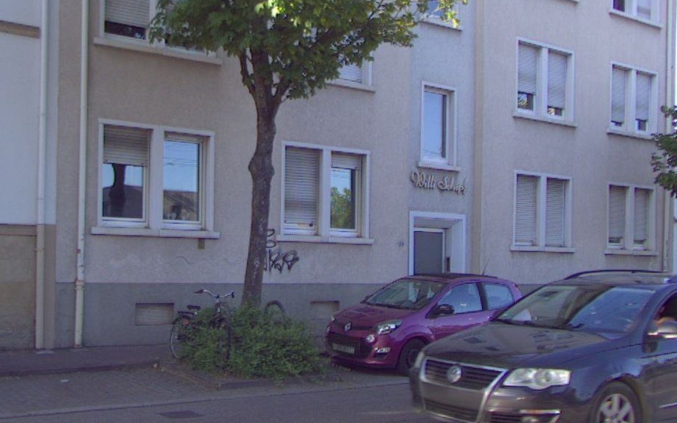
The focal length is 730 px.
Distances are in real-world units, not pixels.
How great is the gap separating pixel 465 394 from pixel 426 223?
1083 cm

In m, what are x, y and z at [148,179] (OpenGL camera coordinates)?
(-3.31, 0.56, -12.37)

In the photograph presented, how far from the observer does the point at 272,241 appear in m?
14.0

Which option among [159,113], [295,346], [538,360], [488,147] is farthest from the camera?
[488,147]

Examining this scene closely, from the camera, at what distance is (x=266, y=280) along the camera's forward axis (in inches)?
548

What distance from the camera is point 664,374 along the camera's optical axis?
682 centimetres

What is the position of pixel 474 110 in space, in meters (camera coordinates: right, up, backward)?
(3.08, 2.26, -18.07)

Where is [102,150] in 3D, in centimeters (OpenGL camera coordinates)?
(-401, 102, -1199)

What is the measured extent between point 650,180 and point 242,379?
16841mm

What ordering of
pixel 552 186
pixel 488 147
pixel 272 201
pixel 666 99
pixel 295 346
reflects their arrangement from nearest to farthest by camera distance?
pixel 295 346
pixel 272 201
pixel 488 147
pixel 552 186
pixel 666 99

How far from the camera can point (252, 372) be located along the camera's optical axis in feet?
31.2

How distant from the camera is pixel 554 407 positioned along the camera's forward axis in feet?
20.7

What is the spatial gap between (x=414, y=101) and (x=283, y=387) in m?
9.26

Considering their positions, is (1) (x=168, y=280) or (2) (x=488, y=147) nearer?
(1) (x=168, y=280)

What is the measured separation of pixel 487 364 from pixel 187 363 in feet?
15.1

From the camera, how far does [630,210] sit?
22.3 m

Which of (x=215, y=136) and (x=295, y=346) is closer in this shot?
(x=295, y=346)

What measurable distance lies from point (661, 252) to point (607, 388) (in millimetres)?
18016

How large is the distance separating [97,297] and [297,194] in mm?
4689

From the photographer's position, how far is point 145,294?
12.2 m

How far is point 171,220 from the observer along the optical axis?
42.0ft

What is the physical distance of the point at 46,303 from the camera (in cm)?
1105

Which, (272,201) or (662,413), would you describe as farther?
(272,201)
